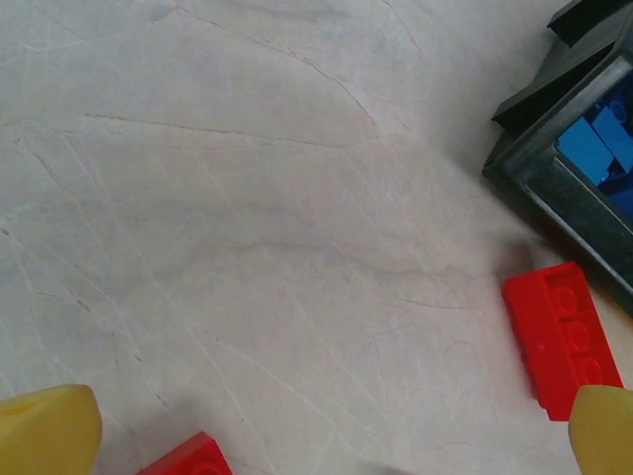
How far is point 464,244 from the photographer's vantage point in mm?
217

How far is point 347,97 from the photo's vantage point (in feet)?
0.690

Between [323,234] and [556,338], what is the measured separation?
0.350 ft

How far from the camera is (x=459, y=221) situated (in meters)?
0.220

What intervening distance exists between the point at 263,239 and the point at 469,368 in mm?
106

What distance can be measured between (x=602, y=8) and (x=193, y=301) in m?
0.257

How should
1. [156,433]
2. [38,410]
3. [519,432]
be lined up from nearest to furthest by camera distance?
1. [38,410]
2. [156,433]
3. [519,432]

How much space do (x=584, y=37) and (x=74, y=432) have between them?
0.277m

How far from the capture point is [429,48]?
0.238 m

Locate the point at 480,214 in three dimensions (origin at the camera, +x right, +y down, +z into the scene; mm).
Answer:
(79, -11, 225)

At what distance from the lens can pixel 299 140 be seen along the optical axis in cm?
19.6

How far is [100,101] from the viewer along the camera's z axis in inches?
6.59

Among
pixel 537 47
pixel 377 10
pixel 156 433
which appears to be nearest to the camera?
pixel 156 433

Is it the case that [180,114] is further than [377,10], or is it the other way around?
[377,10]

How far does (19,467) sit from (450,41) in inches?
9.84

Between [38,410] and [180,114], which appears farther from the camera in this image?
[180,114]

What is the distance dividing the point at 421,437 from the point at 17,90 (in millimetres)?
193

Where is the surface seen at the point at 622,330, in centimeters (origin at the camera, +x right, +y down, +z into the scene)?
(16.5, 5.0, 24.7)

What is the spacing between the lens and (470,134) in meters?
0.235

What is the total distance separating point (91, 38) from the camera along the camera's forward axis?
6.75 inches

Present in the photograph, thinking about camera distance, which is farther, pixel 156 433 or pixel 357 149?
pixel 357 149

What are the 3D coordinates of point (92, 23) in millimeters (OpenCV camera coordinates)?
(-82, -78, 173)

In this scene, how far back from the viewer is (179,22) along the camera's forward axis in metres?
0.187
